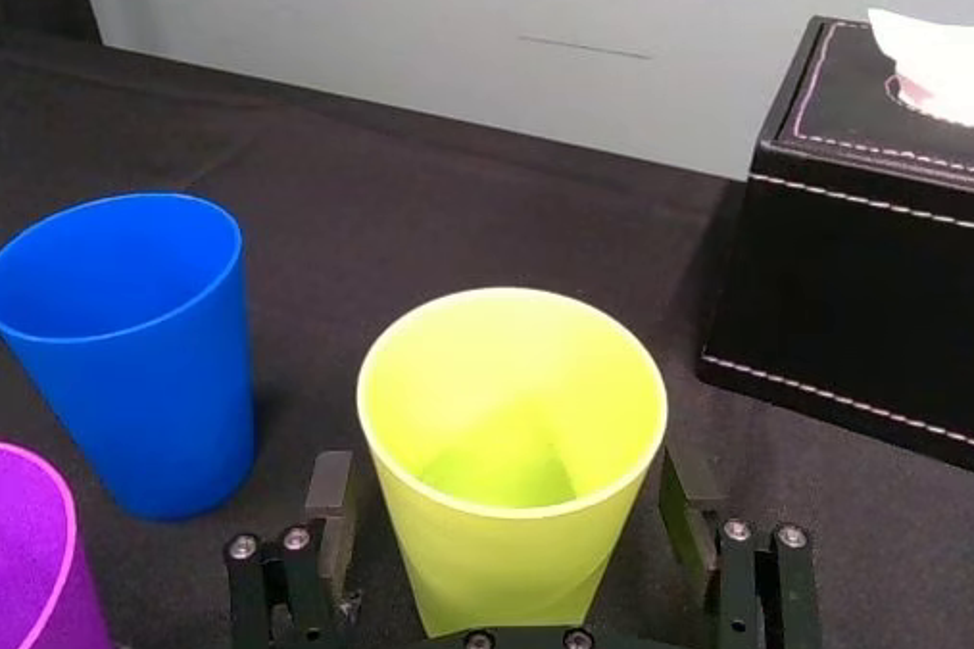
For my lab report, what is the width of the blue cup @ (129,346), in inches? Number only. 2.3
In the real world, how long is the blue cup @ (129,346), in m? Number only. 0.092
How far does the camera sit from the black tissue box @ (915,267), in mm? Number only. 211
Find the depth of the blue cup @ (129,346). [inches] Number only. 6.8
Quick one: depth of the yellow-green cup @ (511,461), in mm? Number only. 189
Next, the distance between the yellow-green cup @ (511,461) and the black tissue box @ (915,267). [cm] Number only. 12.6
